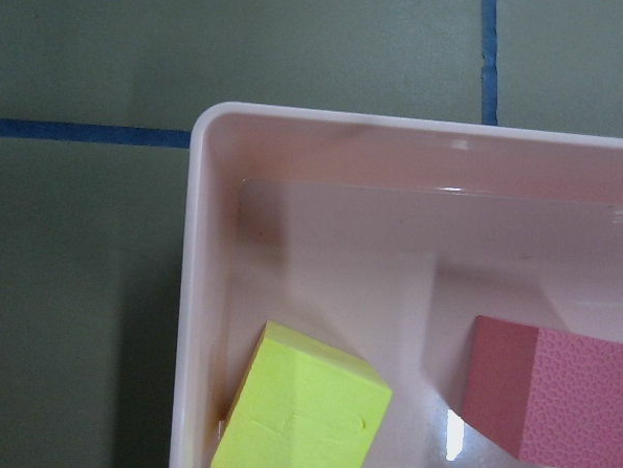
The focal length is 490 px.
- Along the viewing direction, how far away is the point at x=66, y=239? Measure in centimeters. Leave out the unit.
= 26.8
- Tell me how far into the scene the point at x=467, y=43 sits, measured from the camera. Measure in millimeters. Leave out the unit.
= 298
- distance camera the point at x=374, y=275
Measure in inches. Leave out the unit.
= 11.1
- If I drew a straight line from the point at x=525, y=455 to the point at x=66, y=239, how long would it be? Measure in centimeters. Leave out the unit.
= 25.5
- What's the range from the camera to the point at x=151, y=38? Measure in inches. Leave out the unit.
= 11.0
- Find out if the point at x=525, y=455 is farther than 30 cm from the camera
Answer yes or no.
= No
